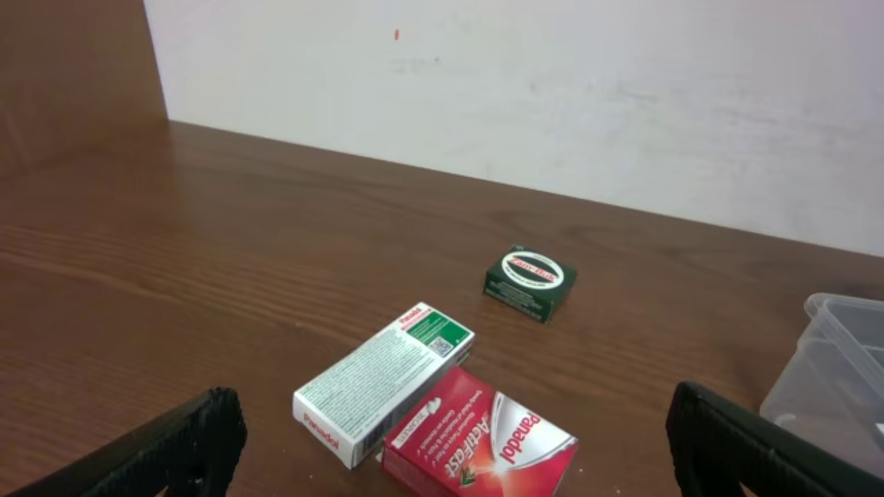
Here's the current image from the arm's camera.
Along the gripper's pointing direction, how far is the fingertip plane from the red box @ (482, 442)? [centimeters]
About 10.3 centimeters.
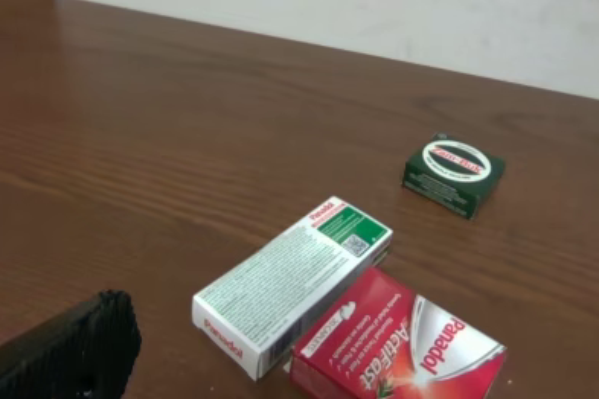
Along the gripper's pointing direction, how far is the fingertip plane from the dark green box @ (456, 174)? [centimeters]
About 26.1 centimeters.
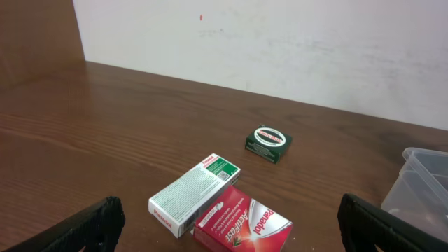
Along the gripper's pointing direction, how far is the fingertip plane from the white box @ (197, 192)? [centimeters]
About 14.2 centimeters.
